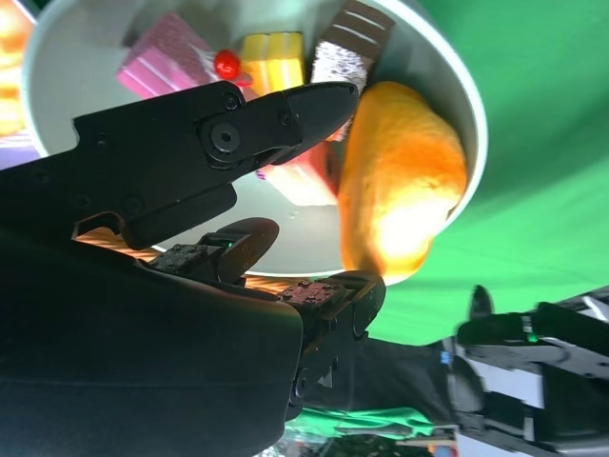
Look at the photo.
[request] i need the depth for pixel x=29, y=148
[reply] 0.265 m.
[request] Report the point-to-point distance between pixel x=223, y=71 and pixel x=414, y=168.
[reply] 0.103 m.
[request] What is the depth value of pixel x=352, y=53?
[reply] 0.169 m.
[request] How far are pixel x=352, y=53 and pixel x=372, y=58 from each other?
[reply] 0.010 m.
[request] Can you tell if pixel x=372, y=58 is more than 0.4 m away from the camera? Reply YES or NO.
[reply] NO.
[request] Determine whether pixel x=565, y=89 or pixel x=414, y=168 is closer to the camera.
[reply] Pixel x=414, y=168.
